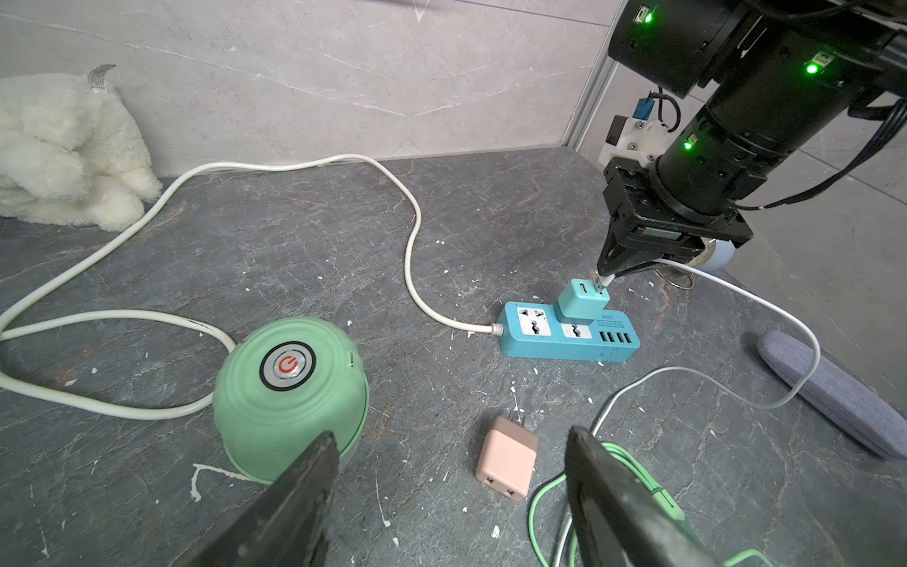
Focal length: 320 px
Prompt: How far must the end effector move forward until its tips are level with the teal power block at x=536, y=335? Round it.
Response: 21 centimeters.

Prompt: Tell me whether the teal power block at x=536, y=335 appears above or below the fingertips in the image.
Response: Above.

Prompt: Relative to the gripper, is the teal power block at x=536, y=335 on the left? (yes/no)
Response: No.

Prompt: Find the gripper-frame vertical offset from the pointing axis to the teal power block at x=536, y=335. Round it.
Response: 12 centimeters down.

